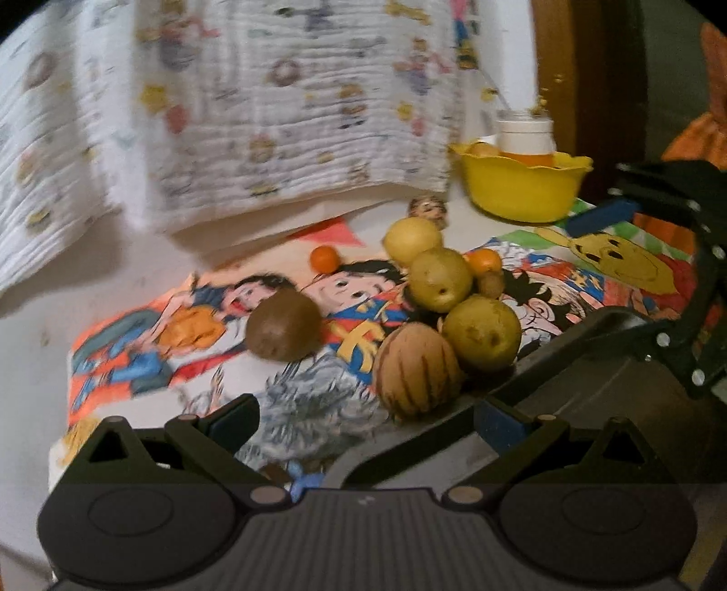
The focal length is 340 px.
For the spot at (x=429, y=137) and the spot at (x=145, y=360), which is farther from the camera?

spot at (x=429, y=137)

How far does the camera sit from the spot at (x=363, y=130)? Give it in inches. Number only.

14.3

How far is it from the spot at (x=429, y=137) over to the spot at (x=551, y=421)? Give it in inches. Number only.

16.8

